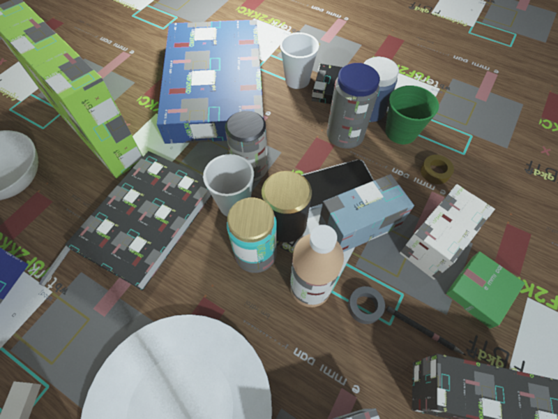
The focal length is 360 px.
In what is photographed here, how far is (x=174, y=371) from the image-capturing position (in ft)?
1.666

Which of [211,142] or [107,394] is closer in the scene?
[107,394]

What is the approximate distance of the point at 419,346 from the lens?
1.736 feet

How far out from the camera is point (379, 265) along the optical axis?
1.936ft

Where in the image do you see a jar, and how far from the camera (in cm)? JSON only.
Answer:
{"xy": [252, 234], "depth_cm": 47.3}

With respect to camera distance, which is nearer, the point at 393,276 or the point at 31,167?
the point at 393,276

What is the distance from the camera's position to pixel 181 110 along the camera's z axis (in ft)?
2.230

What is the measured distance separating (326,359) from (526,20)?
0.972m

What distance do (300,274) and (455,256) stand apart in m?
0.234

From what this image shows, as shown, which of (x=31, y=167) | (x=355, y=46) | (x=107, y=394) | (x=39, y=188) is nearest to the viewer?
(x=107, y=394)

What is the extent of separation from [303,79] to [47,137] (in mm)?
531

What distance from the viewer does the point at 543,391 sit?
41.9 centimetres

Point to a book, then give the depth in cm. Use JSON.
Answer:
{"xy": [141, 219], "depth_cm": 60.3}

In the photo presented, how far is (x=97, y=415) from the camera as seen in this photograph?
47.1 centimetres

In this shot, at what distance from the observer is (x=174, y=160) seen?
69.3 cm

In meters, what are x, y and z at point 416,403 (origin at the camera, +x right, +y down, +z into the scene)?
(0.182, 0.256, 0.478)

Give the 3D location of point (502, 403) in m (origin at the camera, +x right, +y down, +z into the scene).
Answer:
(0.256, 0.222, 0.413)

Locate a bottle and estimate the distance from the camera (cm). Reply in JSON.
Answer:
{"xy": [316, 266], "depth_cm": 43.1}

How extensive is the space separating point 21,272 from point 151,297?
21.7 cm

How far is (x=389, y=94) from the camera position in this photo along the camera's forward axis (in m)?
0.680
